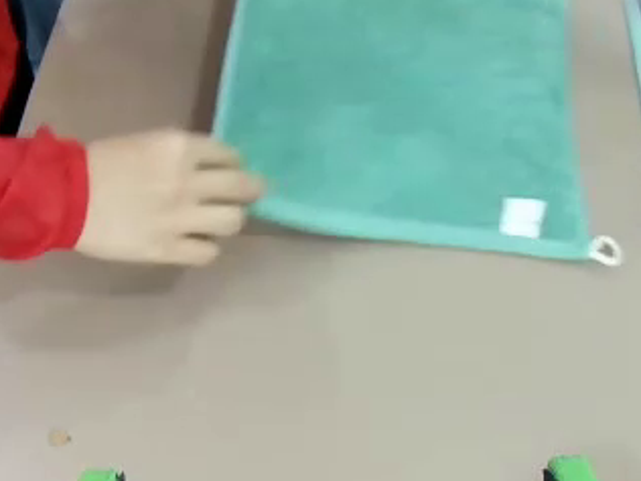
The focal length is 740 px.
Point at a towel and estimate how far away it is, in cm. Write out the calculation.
Location: (396, 86)
Edges: (224, 65), (571, 123)
Span in the image = sqrt((571 - 224)^2 + (123 - 65)^2) = 352 px
Actual span: about 33.2 cm
Distance = focal length * actual span / span in the image = 740 * 33.2 / 352 = 69.8 cm
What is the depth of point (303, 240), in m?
0.617
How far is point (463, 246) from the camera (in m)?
0.622
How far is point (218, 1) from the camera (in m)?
0.706
